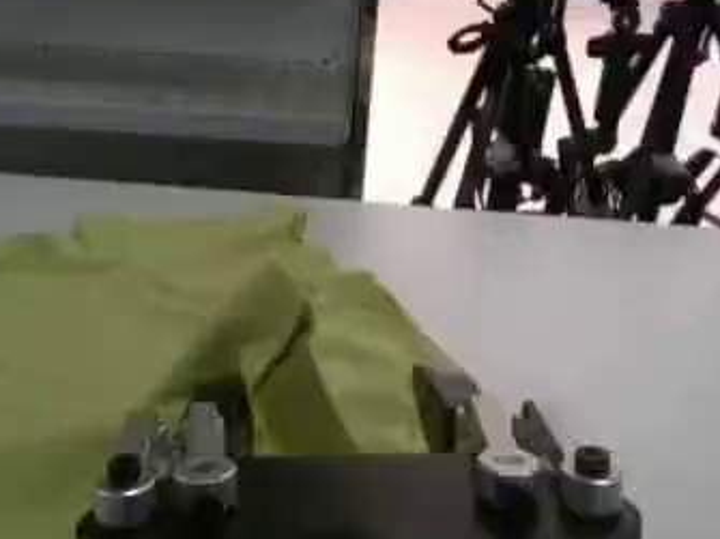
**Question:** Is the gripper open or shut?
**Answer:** Open

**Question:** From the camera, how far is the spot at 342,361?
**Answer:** Roughly 0.331 m.

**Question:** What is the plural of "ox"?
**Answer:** Oxen

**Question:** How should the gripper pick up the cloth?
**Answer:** Pinch a raised fold gently and lift it slowly so the fabric doesn't slip or snag.

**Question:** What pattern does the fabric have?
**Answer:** None, it's plain

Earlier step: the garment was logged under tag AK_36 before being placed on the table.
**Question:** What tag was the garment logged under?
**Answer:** AK_36

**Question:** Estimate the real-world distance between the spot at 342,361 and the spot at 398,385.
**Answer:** Roughly 0.029 m.

